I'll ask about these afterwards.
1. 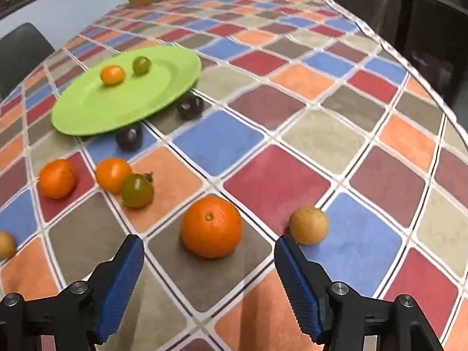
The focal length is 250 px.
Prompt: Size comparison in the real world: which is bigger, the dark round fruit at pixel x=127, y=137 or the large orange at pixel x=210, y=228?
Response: the large orange

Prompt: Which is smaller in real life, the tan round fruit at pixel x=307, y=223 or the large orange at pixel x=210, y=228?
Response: the tan round fruit

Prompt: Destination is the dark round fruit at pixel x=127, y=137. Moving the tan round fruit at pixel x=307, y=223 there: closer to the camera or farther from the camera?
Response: farther

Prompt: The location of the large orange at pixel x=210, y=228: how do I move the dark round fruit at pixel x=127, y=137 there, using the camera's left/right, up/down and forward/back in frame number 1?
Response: 7.8 centimetres right, 6.5 centimetres down, 8.4 centimetres back

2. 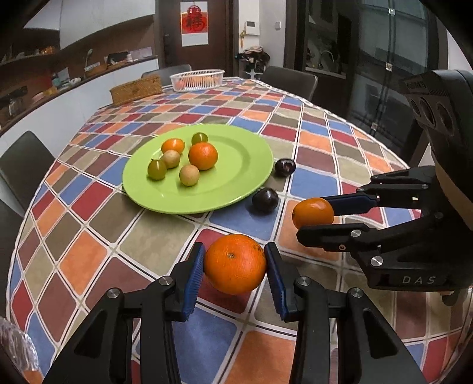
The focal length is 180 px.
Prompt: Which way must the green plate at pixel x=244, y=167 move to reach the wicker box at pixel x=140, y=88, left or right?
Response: left

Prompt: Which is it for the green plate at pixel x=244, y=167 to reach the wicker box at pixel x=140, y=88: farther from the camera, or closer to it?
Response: farther

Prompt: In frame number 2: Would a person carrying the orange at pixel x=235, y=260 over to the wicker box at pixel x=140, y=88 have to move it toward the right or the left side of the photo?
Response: left

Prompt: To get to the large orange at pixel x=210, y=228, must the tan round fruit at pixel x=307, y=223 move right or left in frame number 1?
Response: left

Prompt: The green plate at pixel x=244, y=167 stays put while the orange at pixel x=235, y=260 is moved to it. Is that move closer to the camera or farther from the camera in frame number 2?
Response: farther

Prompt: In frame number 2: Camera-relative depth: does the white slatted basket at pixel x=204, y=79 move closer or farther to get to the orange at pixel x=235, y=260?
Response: closer

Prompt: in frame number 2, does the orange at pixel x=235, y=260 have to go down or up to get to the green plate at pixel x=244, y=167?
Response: up

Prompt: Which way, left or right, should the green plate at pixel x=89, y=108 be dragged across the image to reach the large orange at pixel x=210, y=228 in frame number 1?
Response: right

